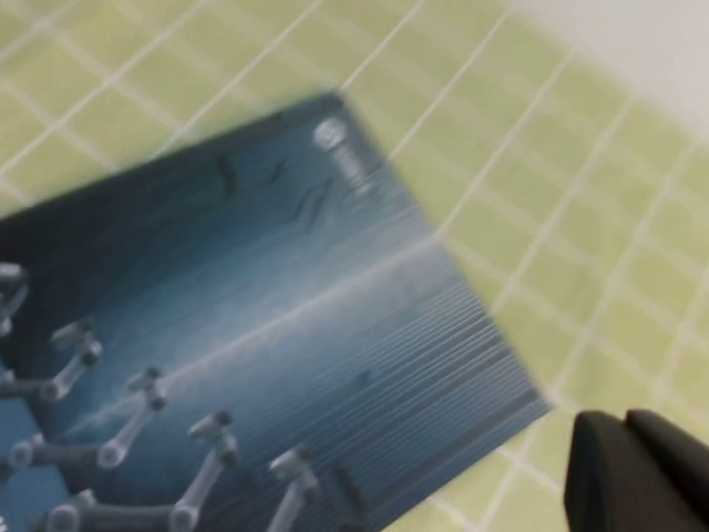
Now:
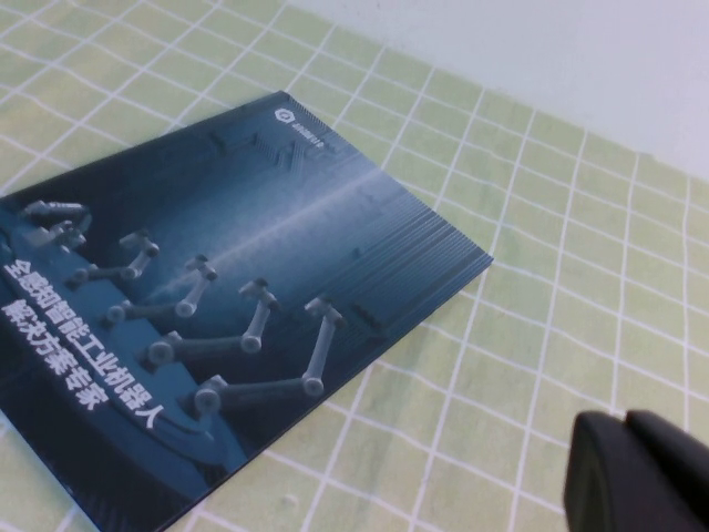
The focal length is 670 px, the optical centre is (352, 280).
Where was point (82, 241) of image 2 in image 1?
[7, 329]
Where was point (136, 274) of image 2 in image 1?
[60, 393]
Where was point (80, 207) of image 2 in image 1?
[17, 272]
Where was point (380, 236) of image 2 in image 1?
[408, 351]
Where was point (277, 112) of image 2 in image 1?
[320, 127]
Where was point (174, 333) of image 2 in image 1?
[87, 492]
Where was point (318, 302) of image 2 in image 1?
[291, 457]
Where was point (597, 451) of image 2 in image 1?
on the gripper
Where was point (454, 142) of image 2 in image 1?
[559, 188]
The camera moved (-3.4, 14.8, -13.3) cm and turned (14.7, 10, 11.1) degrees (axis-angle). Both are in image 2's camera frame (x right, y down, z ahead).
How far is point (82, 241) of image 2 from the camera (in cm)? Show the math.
Match in image 1: (7, 329)
Lens distortion: small
With the camera's turn undone = (7, 329) rotated by (-14.7, -10, -11.1) degrees = (-152, 620)
Parallax in y = 620 - 241 = 379 px
Pixels from centre = 620 - 280 = 340 px
Depth = (focal length · move down - pixels from centre · move ahead) / parallax = (670 · 14.8 - 340 · (-13.3)) / 379 = (9916 - (-4522)) / 379 = 14438 / 379 = 38.1 cm
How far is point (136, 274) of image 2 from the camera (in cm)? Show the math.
Match in image 1: (60, 393)
Lens distortion: small
With the camera's turn undone = (60, 393) rotated by (-14.7, -10, -11.1) degrees = (-78, 685)
Parallax in y = 685 - 274 = 411 px
Pixels from centre = 685 - 280 = 405 px
Depth = (focal length · move down - pixels from centre · move ahead) / parallax = (670 · 14.8 - 405 · (-13.3)) / 411 = (9916 - (-5386.5)) / 411 = 15302.5 / 411 = 37.2 cm
